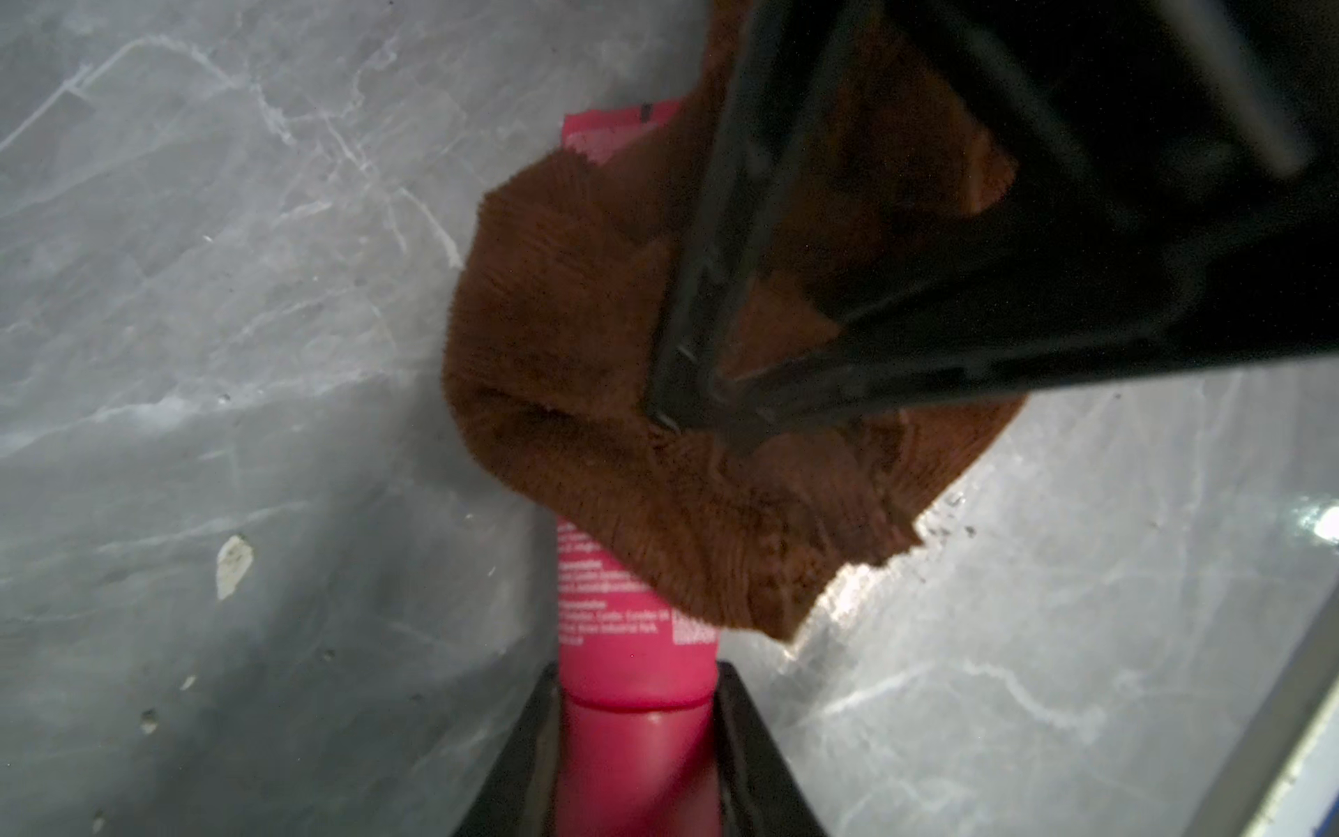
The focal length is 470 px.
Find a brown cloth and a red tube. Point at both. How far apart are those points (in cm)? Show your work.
Brown cloth: pixel (736, 530), depth: about 9.5 cm
Red tube: pixel (634, 652), depth: about 8.6 cm
Offset in the image plane: about 2.8 cm
Depth offset = 9.5 - 8.6 = 0.9 cm
Straight-line distance = sqrt(offset in the image plane^2 + depth offset^2) = sqrt(2.8^2 + 0.9^2) = 2.9 cm
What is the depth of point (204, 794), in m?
0.104
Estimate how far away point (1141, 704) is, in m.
0.100
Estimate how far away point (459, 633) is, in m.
0.107
